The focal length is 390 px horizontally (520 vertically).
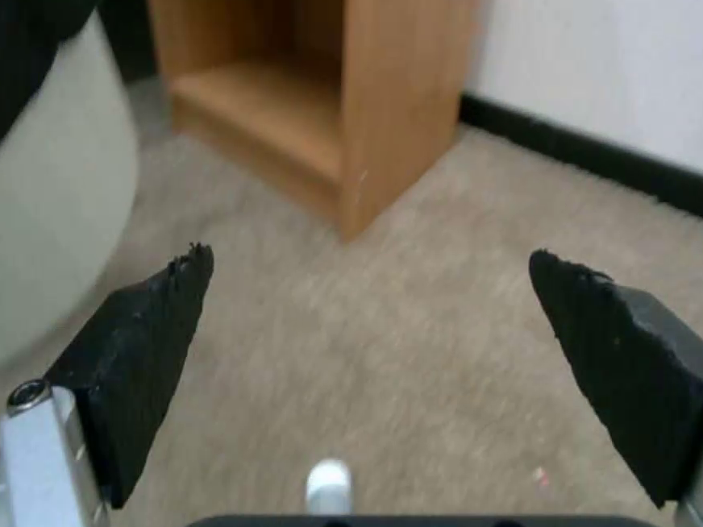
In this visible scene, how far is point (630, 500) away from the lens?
0.312m

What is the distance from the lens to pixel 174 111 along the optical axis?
0.646 m

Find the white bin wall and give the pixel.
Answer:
(35, 235)

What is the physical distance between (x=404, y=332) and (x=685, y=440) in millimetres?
332

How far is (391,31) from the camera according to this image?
428mm

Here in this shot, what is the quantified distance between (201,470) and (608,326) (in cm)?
29.2

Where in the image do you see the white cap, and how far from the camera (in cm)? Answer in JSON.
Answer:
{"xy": [328, 482], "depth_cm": 28.3}

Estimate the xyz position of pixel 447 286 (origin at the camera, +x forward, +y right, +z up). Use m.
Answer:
(0.454, 0.110, -0.020)

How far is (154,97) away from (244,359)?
56.4 centimetres

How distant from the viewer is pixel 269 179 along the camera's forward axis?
0.565 meters

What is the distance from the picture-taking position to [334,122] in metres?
0.568

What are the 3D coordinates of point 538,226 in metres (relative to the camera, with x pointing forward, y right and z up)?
(0.541, 0.257, 0.039)

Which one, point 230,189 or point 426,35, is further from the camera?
point 230,189

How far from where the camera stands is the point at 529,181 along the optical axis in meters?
0.615

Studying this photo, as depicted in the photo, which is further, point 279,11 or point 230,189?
point 279,11

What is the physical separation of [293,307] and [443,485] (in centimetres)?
19.7

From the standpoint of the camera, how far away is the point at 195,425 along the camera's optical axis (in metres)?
0.321

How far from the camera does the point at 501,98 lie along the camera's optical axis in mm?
703

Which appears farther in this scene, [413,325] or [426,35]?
[426,35]
